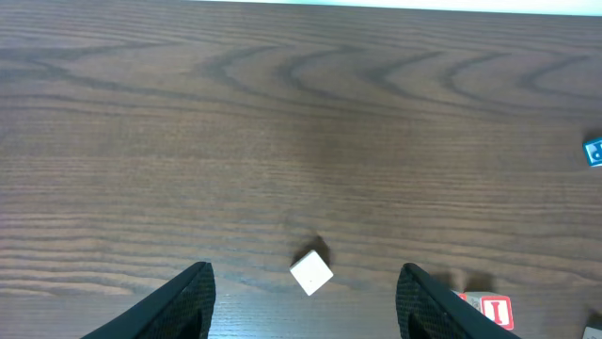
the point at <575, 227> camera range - 35 centimeters
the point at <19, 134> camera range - 34 centimeters
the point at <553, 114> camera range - 38 centimeters
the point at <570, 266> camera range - 34 centimeters
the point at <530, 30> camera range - 41 centimeters
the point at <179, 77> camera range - 36 centimeters
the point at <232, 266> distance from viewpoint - 32 centimeters
